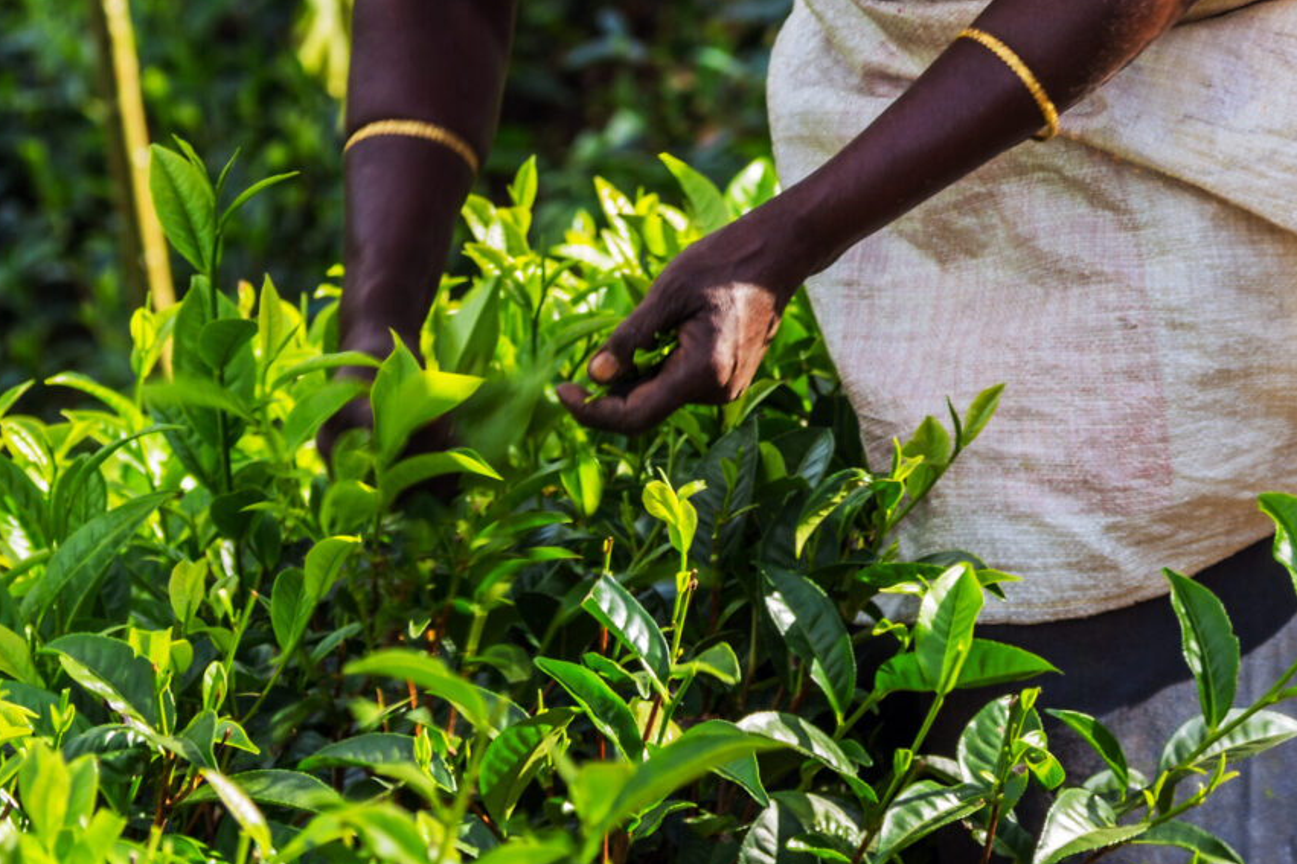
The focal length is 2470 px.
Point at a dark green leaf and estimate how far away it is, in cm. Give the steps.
Location: (1206, 643)
Edges: (1186, 575), (1226, 715)
Size in the image = √((1226 - 1186)² + (715 - 575)²) = 146 px
True size ≈ 6.4 cm
Distance = focal length · true size / size in the image = 2470 · 6.4 / 146 = 108.3 cm
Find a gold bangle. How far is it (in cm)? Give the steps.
Location: (418, 133)
Edges: (355, 131), (477, 156)
Size in the image = √((477 - 355)² + (156 - 131)²) = 125 px
True size ≈ 7.1 cm
Distance = focal length · true size / size in the image = 2470 · 7.1 / 125 = 140.3 cm
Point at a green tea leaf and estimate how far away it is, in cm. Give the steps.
Location: (675, 770)
Edges: (584, 823), (741, 732)
Size in the image = √((741 - 584)² + (823 - 732)²) = 181 px
True size ≈ 6.7 cm
Distance = focal length · true size / size in the image = 2470 · 6.7 / 181 = 91.4 cm
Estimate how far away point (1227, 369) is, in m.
1.238
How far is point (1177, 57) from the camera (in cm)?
125.4
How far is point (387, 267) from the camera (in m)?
1.368
